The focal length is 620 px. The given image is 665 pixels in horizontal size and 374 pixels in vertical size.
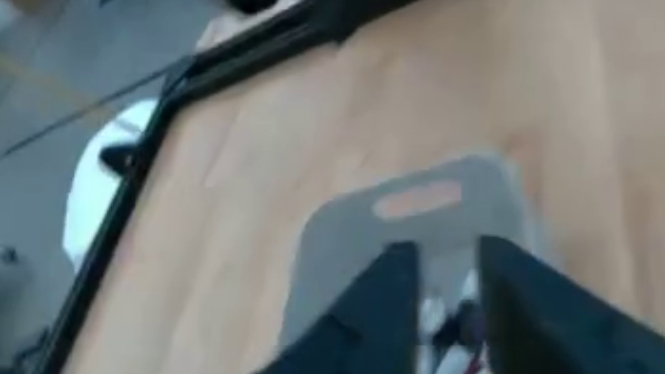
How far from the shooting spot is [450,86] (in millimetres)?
501

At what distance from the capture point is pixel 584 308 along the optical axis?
0.074 meters

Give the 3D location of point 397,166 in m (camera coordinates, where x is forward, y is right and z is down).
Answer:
(0.487, 0.052, -0.016)

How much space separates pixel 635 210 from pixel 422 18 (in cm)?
31.7

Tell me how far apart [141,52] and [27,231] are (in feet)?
3.515

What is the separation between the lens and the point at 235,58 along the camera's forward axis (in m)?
0.764

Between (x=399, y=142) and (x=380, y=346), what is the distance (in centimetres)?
44.2

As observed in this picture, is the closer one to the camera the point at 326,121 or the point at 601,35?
the point at 601,35

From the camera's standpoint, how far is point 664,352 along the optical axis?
6.3 centimetres

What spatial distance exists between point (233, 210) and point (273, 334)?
0.542 ft

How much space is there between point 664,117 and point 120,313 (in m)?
0.512

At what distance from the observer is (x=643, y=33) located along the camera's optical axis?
15.72 inches

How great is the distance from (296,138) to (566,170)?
292 mm

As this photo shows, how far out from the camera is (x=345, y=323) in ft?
0.241

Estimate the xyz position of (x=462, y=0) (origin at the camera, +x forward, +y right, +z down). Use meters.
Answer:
(0.559, 0.121, -0.173)

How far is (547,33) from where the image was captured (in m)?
0.461

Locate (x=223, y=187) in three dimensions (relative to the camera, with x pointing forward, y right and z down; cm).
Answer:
(64.1, -10.9, 0.0)

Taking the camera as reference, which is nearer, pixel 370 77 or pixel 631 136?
pixel 631 136

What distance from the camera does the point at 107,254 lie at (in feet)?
2.325

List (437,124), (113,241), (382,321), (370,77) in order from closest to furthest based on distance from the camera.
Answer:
(382,321) < (437,124) < (370,77) < (113,241)

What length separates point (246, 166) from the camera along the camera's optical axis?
0.633 m

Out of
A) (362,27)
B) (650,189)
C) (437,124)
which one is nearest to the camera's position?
(650,189)

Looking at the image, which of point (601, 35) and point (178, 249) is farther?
point (178, 249)
